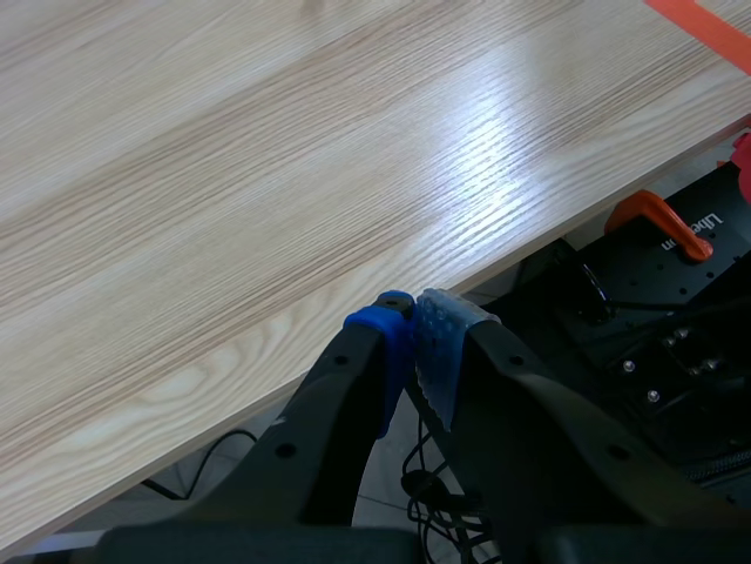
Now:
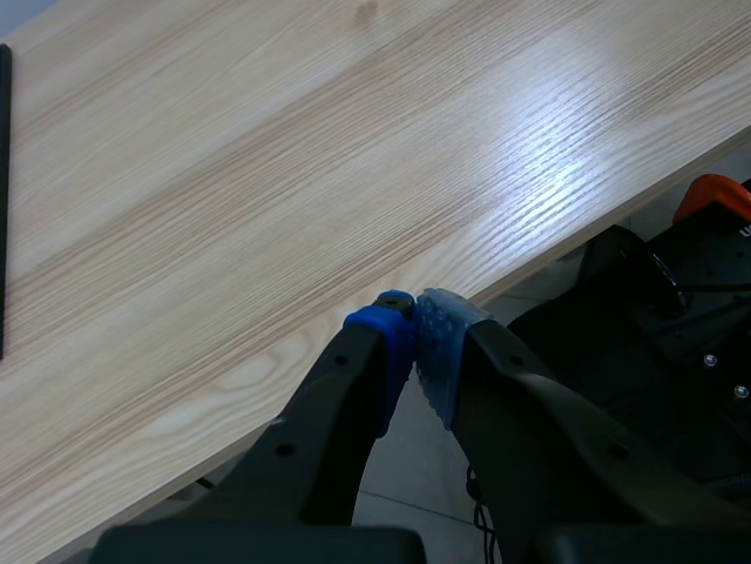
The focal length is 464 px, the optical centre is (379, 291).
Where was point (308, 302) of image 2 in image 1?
[241, 312]
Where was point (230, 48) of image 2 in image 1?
[166, 28]
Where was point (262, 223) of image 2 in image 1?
[195, 225]
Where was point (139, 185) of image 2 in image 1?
[59, 172]
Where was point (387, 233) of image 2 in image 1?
[325, 243]
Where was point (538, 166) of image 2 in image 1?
[477, 183]
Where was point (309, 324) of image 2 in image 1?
[241, 336]
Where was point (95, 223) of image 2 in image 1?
[7, 212]
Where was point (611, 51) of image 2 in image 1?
[552, 72]
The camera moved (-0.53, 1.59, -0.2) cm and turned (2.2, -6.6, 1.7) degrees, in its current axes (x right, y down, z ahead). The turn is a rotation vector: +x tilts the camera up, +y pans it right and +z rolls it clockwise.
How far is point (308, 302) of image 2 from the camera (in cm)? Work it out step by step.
Match in image 1: (241, 312)
Lens distortion: small
Without the rotation = (241, 312) rotated by (-2.2, 6.6, -1.7) degrees = (298, 332)
Shift in y = 332 − 302 = 30 px
Pixels from centre = 332 − 291 = 41 px
Depth = (focal length × move down − pixels from centre × move ahead) ÷ shift = (464 × 1.59 − 41 × (-0.2)) ÷ 30 = (737.76 − (-8.2)) ÷ 30 = 745.96 ÷ 30 = 24.9 cm
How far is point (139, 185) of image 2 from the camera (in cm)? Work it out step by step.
Match in image 1: (59, 172)
Lens distortion: small
Without the rotation = (59, 172) rotated by (-2.2, 6.6, -1.7) degrees = (132, 206)
Shift in y = 206 − 185 = 21 px
Pixels from centre = 206 − 291 = -85 px
Depth = (focal length × move down − pixels from centre × move ahead) ÷ shift = (464 × 1.59 − (-85) × (-0.2)) ÷ 21 = (737.76 − 17) ÷ 21 = 720.76 ÷ 21 = 34.3 cm
